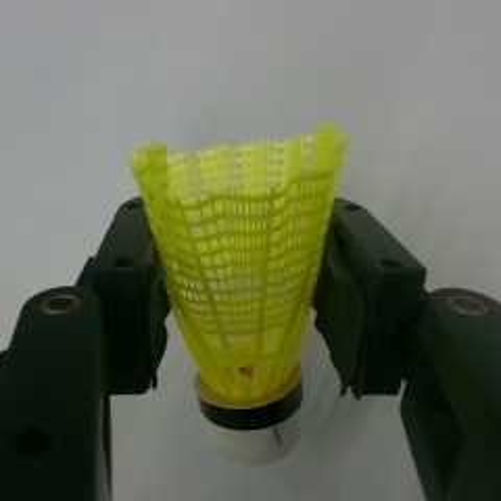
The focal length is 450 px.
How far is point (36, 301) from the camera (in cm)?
7.6
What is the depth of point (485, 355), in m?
0.06
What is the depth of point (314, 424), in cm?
14.1
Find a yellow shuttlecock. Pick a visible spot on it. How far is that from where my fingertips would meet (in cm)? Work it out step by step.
Where the fingertips would meet: pixel (228, 231), depth ≈ 10.8 cm
Yellow shuttlecock: pixel (253, 276), depth ≈ 8.8 cm
Ahead = object depth − fingertip depth = 8.8 − 10.8 = -2.0 cm
Right of the fingertips ≈ 0.4 cm
Down from the fingertips ≈ 1.0 cm
Total distance = √(ahead² + right² + down²) = √((-2.0)² + 0.4² + 1.0²) = 2.3 cm
